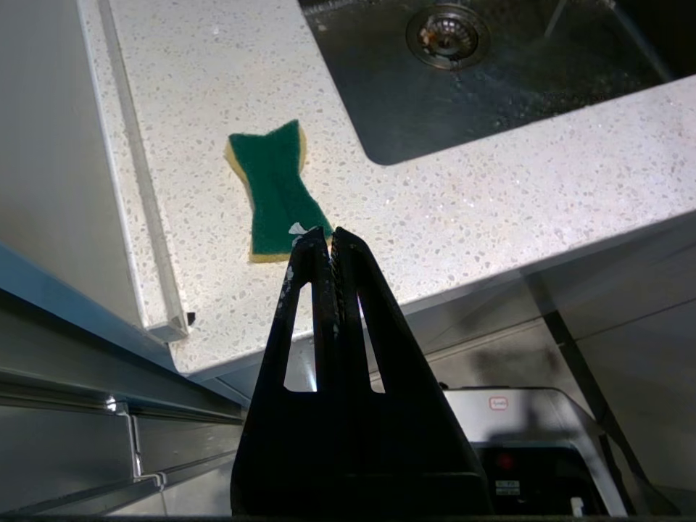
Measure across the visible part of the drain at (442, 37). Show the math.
True size ≈ 11.8 cm
Endpoints: (406, 37), (489, 37)
Apparent size = 489 − 406 = 83 px
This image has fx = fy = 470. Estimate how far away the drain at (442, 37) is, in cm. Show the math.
Depth = focal length × true size ÷ apparent size = 470 × 11.8 ÷ 83 = 66.8 cm
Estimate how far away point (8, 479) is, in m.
0.186
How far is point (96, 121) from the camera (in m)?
0.305
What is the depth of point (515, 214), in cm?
32.0
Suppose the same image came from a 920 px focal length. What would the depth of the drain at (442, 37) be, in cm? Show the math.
Depth = focal length × true size ÷ apparent size = 920 × 11.8 ÷ 83 = 130.8 cm
